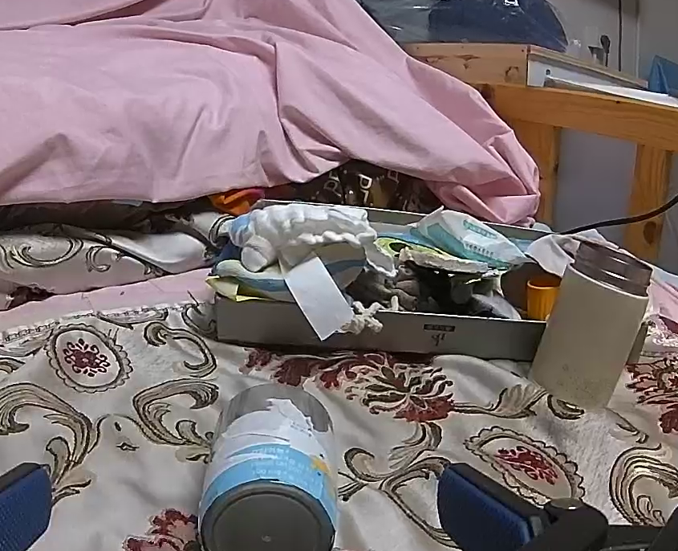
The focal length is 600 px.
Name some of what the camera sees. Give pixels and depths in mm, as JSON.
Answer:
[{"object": "cylindrical can", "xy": [269, 484], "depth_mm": 222}, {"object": "white knitted baby garment", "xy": [301, 235], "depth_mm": 445}, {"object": "creased pink sheet", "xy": [44, 34], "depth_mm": 684}, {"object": "shallow grey tray", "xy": [446, 333], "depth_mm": 461}, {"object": "smooth cream thermos flask", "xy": [594, 325], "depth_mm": 390}]

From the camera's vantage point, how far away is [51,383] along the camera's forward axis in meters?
0.376

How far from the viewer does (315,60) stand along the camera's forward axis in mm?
800

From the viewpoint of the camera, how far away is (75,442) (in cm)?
31.6

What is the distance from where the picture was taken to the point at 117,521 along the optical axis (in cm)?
25.5

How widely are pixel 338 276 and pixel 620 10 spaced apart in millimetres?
2363

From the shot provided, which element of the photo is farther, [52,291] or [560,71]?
[560,71]

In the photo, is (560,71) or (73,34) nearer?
(73,34)

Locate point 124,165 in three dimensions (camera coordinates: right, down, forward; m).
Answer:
(-0.213, -0.115, 0.576)

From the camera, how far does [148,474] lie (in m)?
0.298

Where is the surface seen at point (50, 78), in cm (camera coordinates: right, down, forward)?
(-29.6, -21.6, 56.2)

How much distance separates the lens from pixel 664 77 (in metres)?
2.276

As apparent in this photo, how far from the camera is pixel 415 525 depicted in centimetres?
27.1

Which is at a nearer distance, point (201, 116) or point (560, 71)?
point (201, 116)

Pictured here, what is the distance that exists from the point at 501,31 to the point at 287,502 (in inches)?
45.61

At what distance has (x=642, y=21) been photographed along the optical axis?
2.245 metres

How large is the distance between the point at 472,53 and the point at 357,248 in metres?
0.720

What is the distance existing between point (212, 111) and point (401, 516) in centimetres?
52.2
